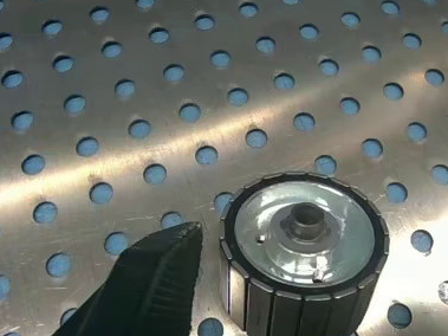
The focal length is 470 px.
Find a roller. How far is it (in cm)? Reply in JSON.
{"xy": [305, 260], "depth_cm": 11.1}
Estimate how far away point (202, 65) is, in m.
0.180
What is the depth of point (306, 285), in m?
0.106
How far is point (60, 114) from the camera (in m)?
0.168
